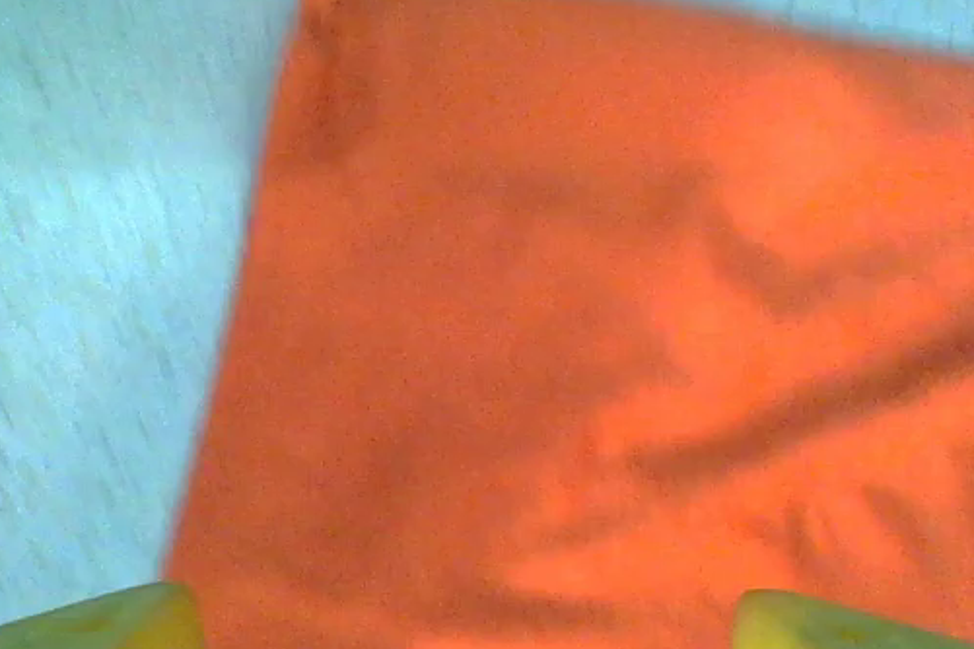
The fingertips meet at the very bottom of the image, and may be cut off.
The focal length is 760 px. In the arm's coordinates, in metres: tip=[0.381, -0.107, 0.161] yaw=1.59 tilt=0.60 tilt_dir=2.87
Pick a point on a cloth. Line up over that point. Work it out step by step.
Cloth: at (654, 307)
Spot straight below the gripper: (377, 506)
Offset right in the image: about 0.093 m
Offset up in the image: about 0.065 m
Image right, in the arm's axes = (cos(yaw), sin(yaw)) = (cos(1.59), sin(1.59)) = (-0.019, 1.000)
Image up, in the arm's axes = (-sin(yaw), cos(yaw)) = (-1.000, -0.019)
Move = offset right * image right + offset up * image up = 0.093 * (-0.019, 1.000) + 0.065 * (-1.000, -0.019) = (-0.067, 0.092) m
Target = tip + move = (0.381, -0.107) + (-0.067, 0.092) = (0.314, -0.015) m
Distance to move = sqrt((-0.067)^2 + 0.092^2) = 0.114 m
Already lined up (within 0.02 m)? 0.114 >= 0.02, so no
